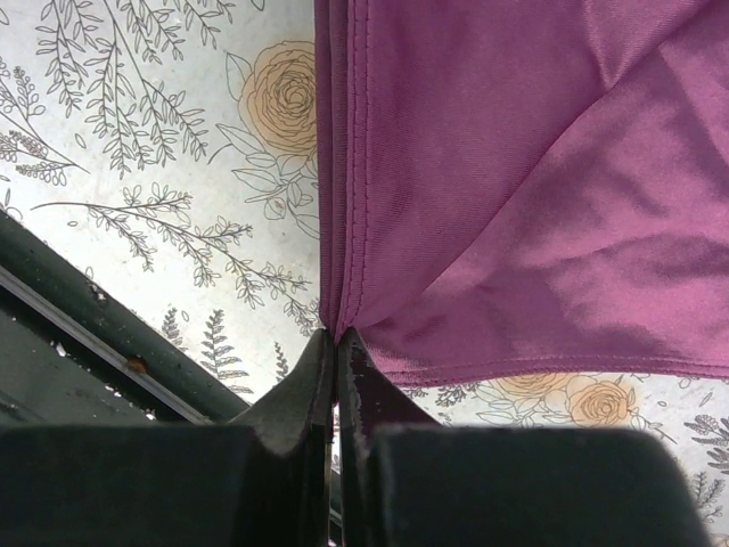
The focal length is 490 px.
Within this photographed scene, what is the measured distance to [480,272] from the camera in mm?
198

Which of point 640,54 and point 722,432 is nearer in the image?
point 640,54

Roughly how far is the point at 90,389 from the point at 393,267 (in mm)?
155

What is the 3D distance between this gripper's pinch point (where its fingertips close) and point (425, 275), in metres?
0.048

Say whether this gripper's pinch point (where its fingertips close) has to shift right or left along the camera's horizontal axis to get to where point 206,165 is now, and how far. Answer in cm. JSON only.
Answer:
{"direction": "left", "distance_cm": 5.2}

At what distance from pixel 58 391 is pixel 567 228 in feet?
0.762

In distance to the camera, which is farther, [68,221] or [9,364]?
[9,364]

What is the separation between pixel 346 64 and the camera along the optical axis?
156 millimetres

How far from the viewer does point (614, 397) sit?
0.228 m

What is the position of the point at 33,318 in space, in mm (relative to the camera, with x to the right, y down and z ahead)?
(-146, 20, 209)

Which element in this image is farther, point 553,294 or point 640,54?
point 553,294

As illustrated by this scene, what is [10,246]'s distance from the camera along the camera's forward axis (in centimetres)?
19.7

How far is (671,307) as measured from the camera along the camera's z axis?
0.204 meters

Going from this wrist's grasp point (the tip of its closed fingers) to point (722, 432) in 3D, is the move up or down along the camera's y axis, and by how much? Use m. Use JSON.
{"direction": "down", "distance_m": 0.055}

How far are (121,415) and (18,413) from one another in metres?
0.049

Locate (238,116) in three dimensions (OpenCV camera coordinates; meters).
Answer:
(-0.046, -0.057, 0.179)

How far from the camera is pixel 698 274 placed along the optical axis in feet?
0.651

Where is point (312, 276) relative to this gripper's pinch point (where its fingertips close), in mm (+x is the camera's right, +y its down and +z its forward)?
(-13, -19, 53)

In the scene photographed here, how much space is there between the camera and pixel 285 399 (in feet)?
0.293

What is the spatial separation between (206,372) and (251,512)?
0.648 ft

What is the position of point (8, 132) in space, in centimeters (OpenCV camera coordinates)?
(-13.4, -5.3, 17.8)

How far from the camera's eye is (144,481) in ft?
0.100

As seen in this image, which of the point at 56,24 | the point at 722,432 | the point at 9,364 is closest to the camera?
the point at 56,24

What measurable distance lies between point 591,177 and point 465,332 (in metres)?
0.075

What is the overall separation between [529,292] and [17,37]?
211 millimetres

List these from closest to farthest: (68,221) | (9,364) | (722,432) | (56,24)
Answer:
(56,24), (68,221), (9,364), (722,432)

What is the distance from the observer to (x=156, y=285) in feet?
0.664
